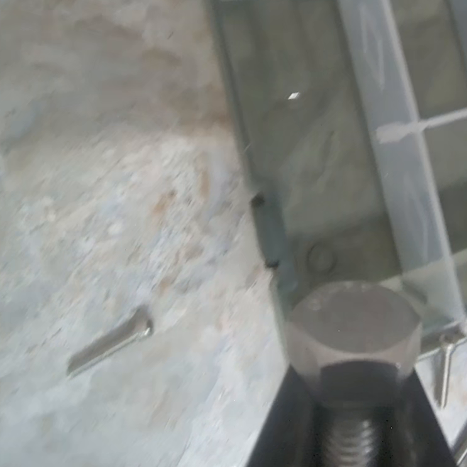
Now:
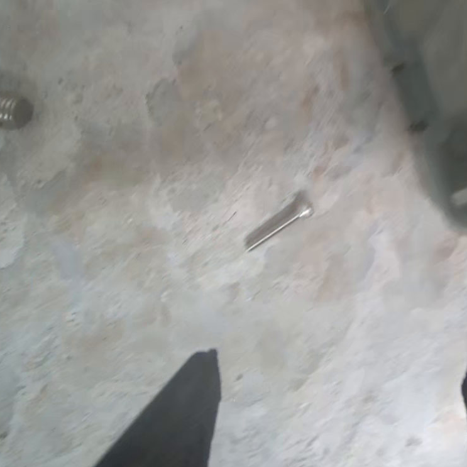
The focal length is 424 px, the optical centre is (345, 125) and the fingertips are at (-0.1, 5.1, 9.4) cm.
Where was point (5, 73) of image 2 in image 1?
out of view
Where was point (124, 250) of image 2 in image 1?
out of view
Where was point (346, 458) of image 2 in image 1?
out of view
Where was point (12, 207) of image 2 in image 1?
out of view
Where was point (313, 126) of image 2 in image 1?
[164, 234]
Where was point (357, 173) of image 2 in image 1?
[209, 287]
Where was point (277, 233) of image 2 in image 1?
[108, 355]
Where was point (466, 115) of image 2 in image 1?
[326, 234]
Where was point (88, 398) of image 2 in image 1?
out of view
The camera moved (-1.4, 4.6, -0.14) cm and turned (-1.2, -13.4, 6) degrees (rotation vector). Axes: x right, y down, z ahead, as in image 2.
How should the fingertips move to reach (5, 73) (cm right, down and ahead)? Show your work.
In image 1: out of view, so can't triangulate
Depth: about 19.8 cm
Right of the camera = (x - centre x) * depth / focal length = (5 - 345) * 19.8 / 424 = -15.9 cm
Down from the camera = (y - centre y) * depth / focal length = (73 - 125) * 19.8 / 424 = -2.4 cm
From the fingertips = (right, down, depth) - fingertips = (-15.9, -2.4, 19.8) - (-0.1, 5.1, 9.4) = (-15.8, -7.5, 10.4) cm
Between the fingers? no
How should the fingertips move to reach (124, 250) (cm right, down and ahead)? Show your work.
In image 1: out of view, so can't triangulate
Depth: about 19.5 cm
Right of the camera: about -10.2 cm
Down from the camera: about 5.3 cm
From the fingertips = (right, down, depth) - fingertips = (-10.2, 5.3, 19.5) - (-0.1, 5.1, 9.4) = (-10.1, 0.2, 10.1) cm
Between the fingers? no
